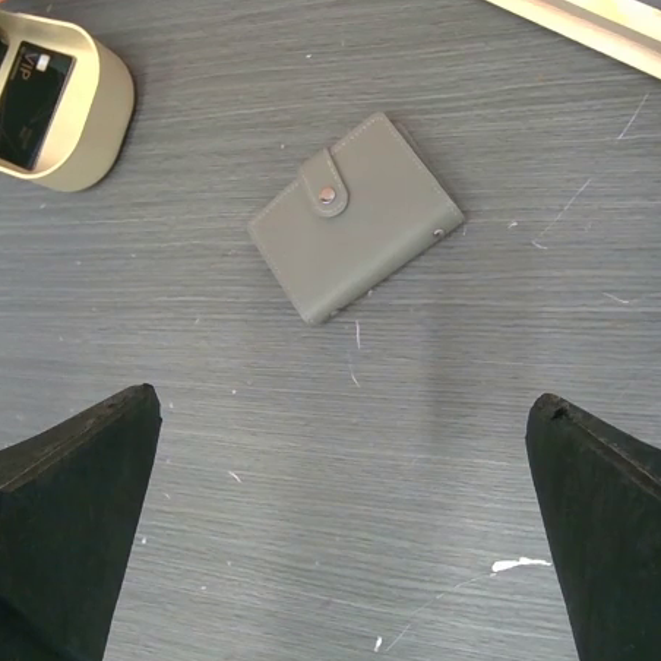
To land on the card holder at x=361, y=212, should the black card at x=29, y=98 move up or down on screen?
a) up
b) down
b
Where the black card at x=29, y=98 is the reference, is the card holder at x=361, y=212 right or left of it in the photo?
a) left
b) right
b
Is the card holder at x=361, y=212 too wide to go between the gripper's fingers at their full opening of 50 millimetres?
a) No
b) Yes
b
